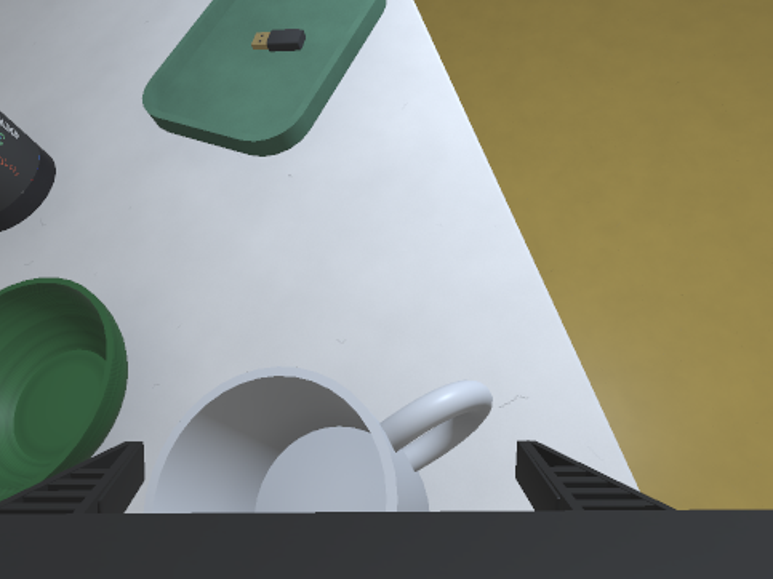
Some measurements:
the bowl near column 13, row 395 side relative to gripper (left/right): left
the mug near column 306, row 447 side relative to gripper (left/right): left
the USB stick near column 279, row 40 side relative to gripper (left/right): left
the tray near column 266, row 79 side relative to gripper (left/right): left
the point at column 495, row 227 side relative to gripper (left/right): right
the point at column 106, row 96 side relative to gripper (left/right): left
